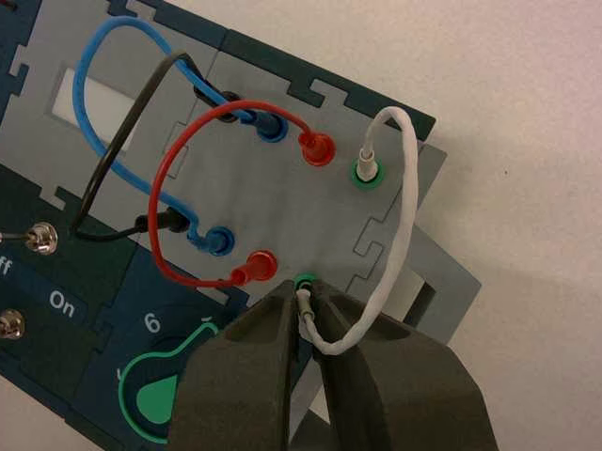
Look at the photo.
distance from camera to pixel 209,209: 18 cm
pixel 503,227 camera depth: 25 cm
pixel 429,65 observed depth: 25 cm
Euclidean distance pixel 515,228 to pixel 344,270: 13 cm
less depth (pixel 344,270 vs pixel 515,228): Pixel 344,270
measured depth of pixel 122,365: 20 cm
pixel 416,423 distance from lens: 7 cm
